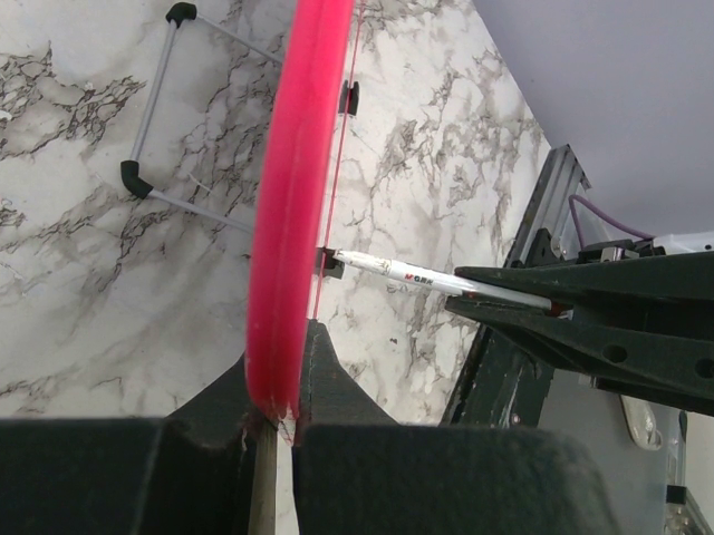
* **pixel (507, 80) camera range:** 734 mm.
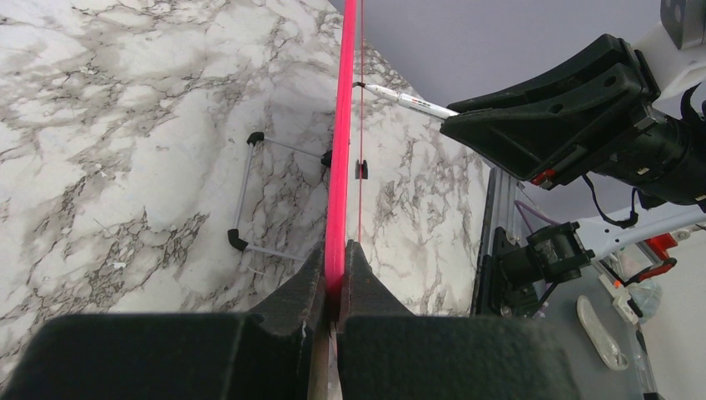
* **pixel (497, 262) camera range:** 632 mm.
